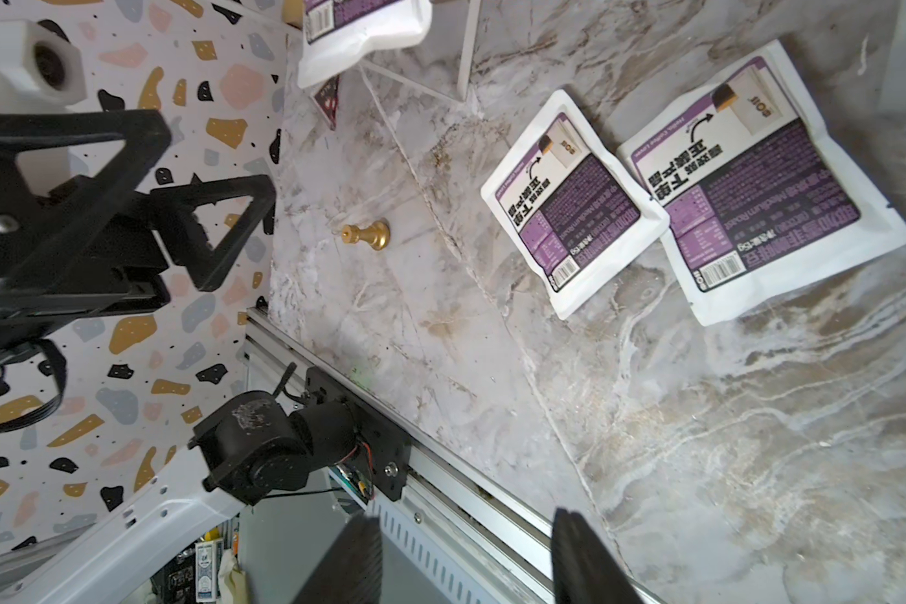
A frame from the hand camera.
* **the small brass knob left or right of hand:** Left
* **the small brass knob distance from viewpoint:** 44.6 centimetres
